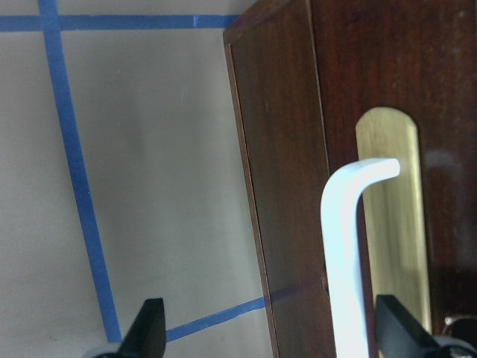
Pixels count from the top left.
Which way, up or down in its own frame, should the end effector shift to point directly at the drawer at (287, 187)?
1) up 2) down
1
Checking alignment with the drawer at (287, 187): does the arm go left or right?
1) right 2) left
1
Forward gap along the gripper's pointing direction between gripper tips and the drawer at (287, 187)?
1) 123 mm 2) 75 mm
2
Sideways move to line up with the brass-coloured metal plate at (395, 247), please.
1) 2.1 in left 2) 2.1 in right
2
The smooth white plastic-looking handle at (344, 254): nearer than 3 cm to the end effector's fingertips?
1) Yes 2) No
2
